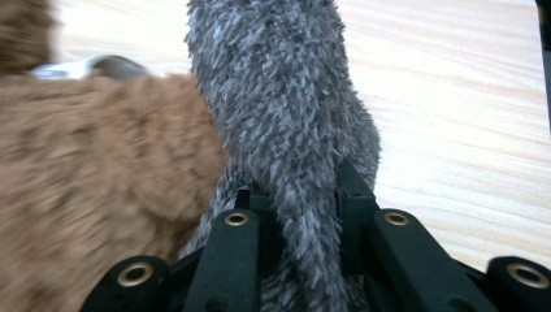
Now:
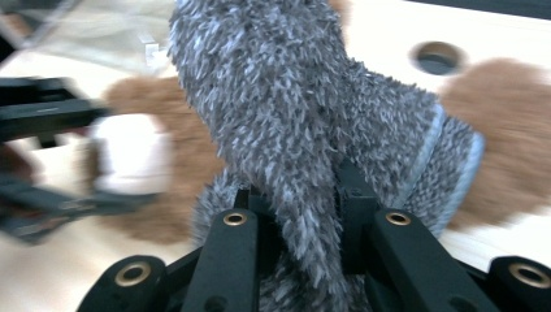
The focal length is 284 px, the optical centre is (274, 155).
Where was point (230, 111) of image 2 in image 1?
moved
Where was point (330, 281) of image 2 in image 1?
moved
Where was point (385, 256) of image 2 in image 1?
on the gripper
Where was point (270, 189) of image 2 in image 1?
moved
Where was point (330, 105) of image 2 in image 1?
moved
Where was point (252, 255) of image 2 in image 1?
on the gripper
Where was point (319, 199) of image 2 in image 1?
moved
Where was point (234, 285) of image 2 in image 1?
on the gripper
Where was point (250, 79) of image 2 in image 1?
moved
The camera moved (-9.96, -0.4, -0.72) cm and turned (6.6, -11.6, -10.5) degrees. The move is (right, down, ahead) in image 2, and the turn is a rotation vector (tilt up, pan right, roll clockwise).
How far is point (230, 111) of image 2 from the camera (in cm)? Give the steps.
Same point in image 1: it moved, so can't triangulate
Depth ~ 8.6 cm
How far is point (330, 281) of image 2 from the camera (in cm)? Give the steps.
Same point in image 1: it moved, so can't triangulate
Depth ~ 7.3 cm
